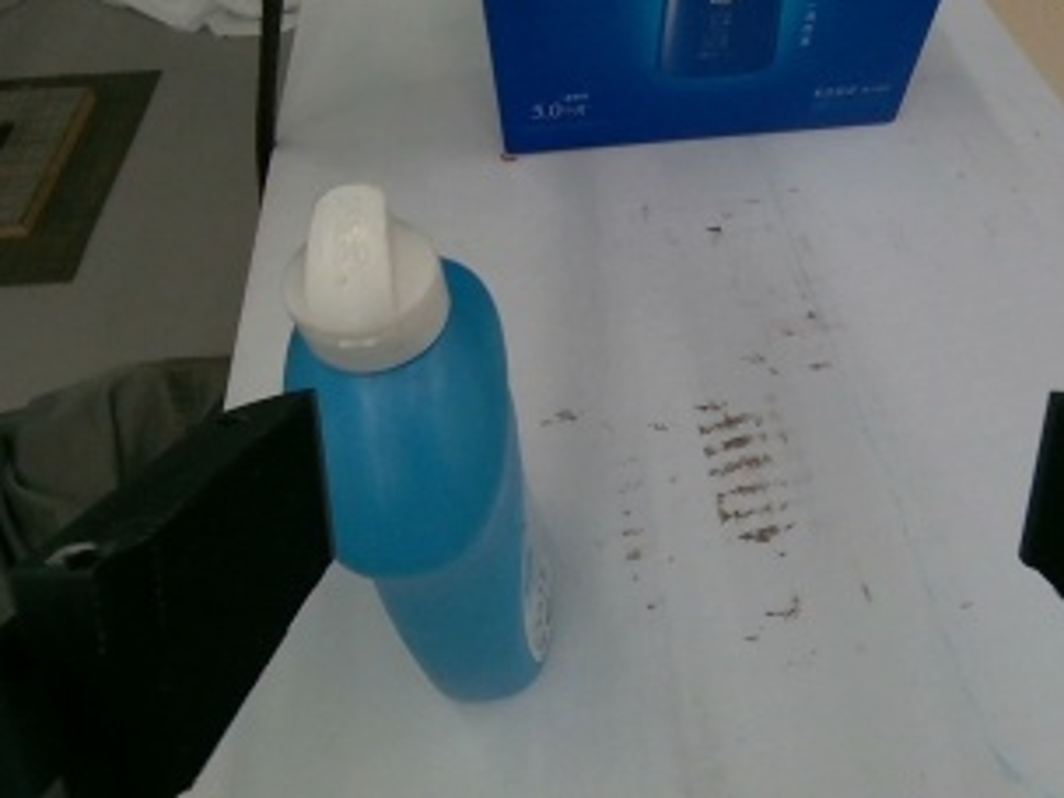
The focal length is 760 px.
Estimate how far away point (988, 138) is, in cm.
46.9
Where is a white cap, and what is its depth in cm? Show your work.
Location: (365, 281)
Edge pixels: (311, 233), (423, 353)
Size in pixels = sqrt((423 - 311)^2 + (353 - 233)^2) = 164 px
Real size ≈ 3.4 cm
Distance = focal length * real size / size in pixels = 760 * 3.4 / 164 = 15.8 cm
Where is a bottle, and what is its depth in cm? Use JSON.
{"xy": [397, 351], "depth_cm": 16.2}
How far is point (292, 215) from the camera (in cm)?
44.1
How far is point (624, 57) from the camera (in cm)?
42.0
